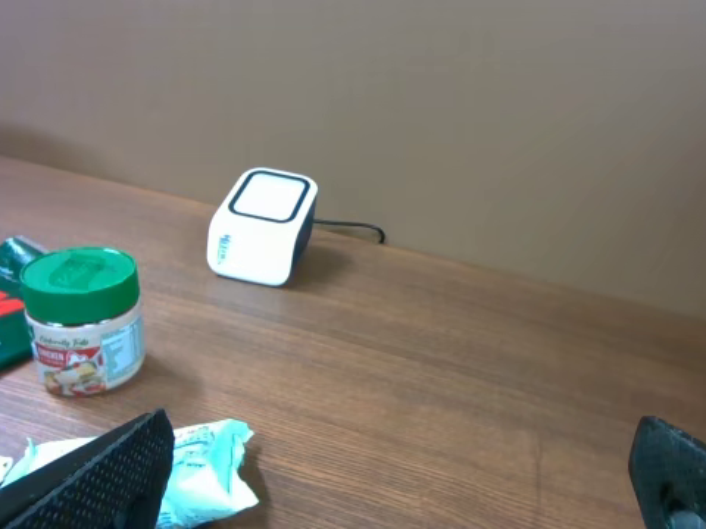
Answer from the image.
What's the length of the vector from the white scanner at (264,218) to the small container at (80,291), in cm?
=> 21.6 cm
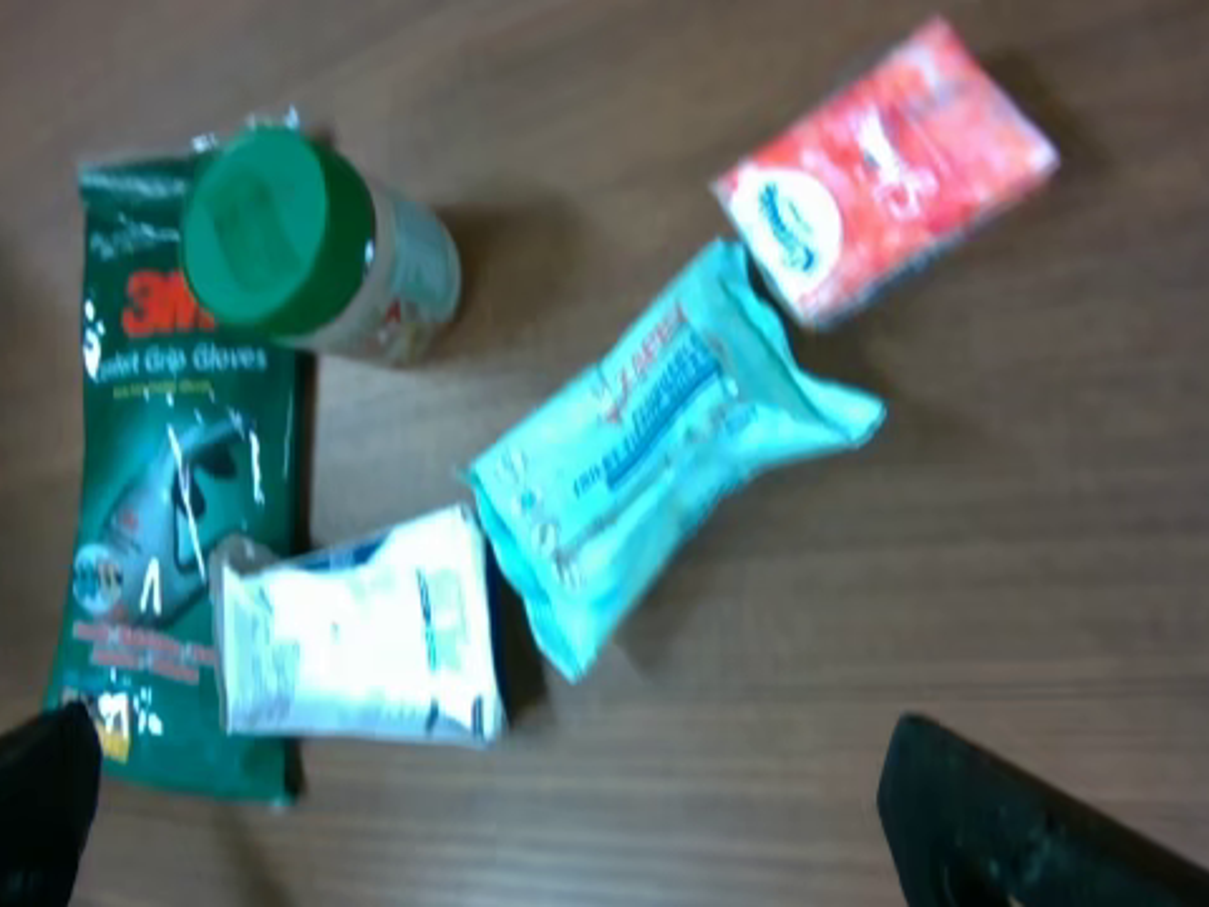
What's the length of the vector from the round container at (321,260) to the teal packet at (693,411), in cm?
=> 12.0 cm
